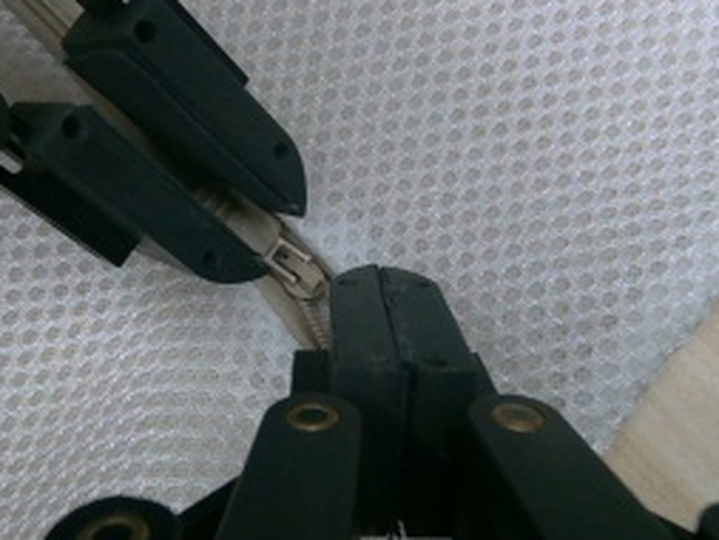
From where the picture was taken, the point at (439, 234) is about 117 millimeters away.
The point at (251, 154) lies at roughly 96 millimeters from the camera.
The point at (439, 234) and the zipper tape at (308, 316) sit about 30 millimeters from each other.
In the comparison between the point at (524, 194) and the point at (231, 152), the closer to the camera is the point at (231, 152).
